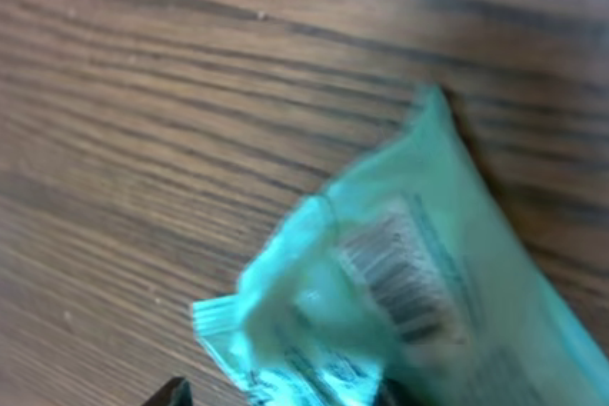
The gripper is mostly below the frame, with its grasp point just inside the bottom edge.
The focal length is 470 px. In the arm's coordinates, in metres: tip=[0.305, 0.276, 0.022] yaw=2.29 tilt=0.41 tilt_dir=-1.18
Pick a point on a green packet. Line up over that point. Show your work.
Green packet: at (393, 288)
Going straight down, the gripper lands at: (290, 386)
Offset right in the picture ≈ 0.019 m
Offset up in the picture ≈ 0.022 m
Picture right, in the arm's axes = (cos(yaw), sin(yaw)) = (cos(2.29), sin(2.29)) = (-0.659, 0.752)
Picture up, in the arm's axes = (-sin(yaw), cos(yaw)) = (-0.752, -0.659)
Move = offset right * picture right + offset up * picture up = 0.019 * (-0.659, 0.752) + 0.022 * (-0.752, -0.659) = (-0.029, 0.000) m
New position = tip + move = (0.305, 0.276) + (-0.029, 0.000) = (0.276, 0.276) m
Length of the move = sqrt((-0.029)^2 + 0.000^2) = 0.029 m
Lined up before moving (within 0.02 m)? 0.029 >= 0.02, so no
